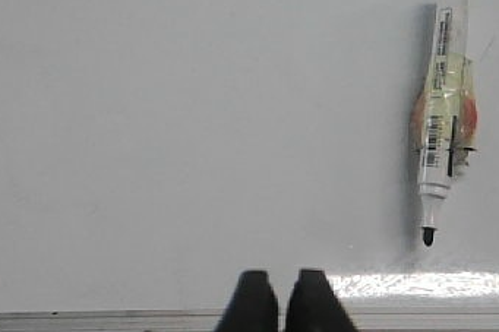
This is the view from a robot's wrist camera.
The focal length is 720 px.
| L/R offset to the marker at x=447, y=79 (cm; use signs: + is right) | +7.7 |
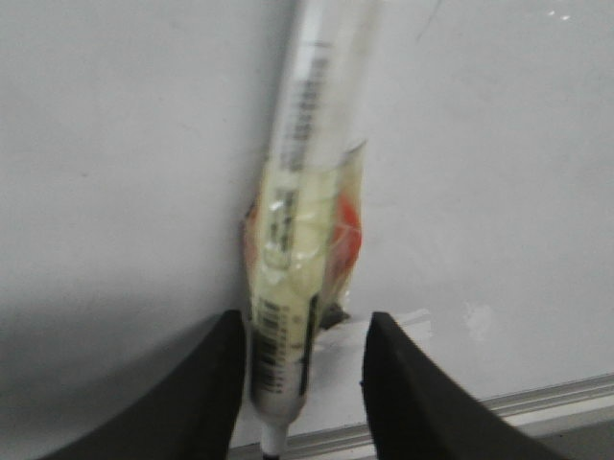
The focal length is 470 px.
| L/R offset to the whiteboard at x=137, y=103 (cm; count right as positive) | -3.5 |
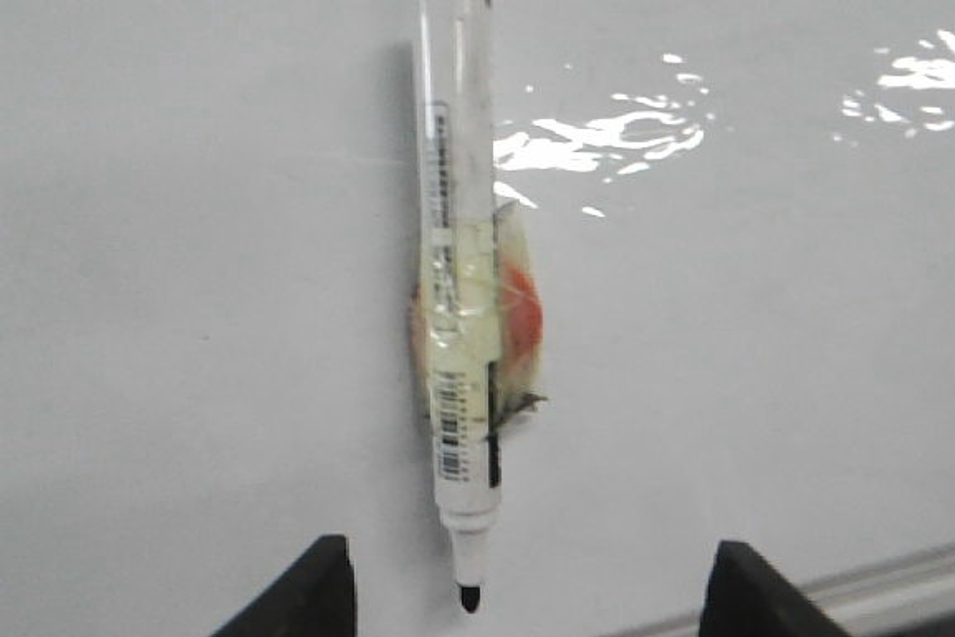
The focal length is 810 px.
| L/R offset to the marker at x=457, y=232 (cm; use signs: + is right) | -1.3 |
